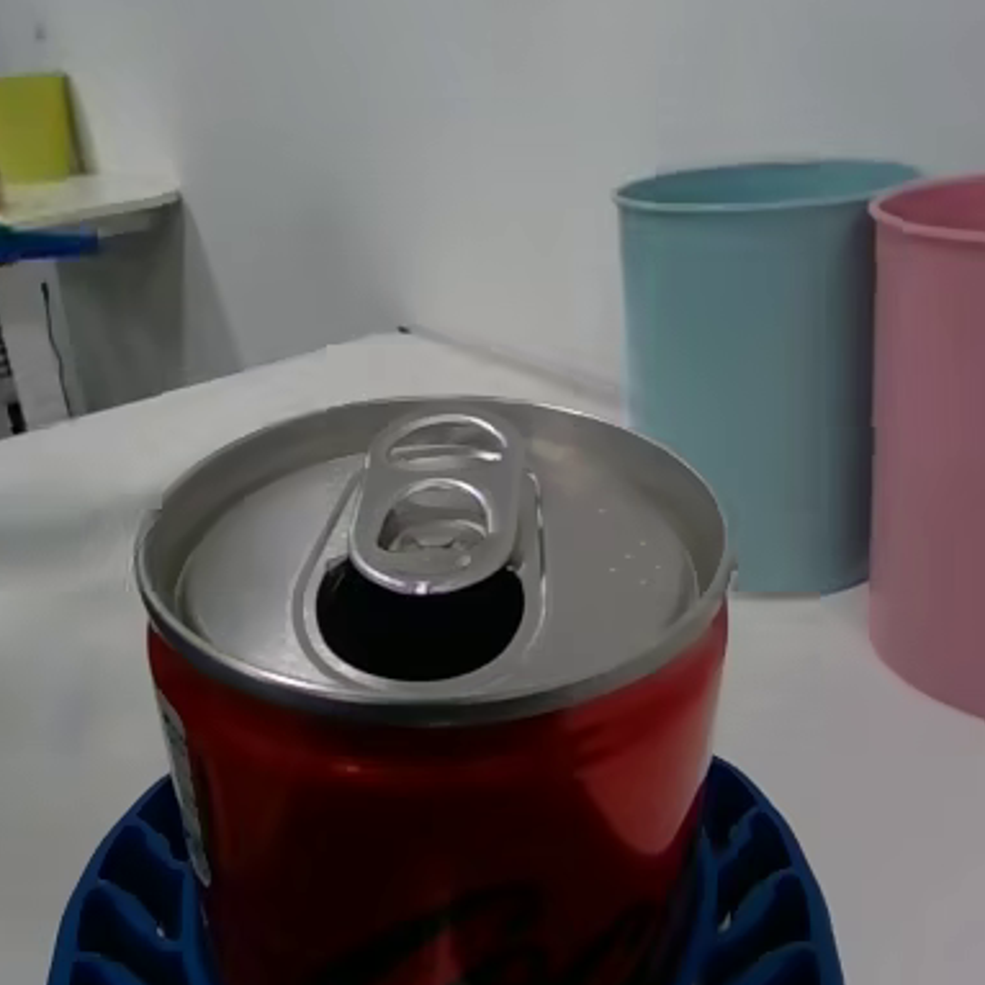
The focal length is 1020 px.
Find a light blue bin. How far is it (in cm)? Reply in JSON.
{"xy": [747, 327], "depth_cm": 50.9}
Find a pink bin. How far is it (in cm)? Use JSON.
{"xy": [970, 315], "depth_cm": 39.5}
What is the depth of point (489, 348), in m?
1.035
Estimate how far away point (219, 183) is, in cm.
157.6
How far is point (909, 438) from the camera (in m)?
0.446
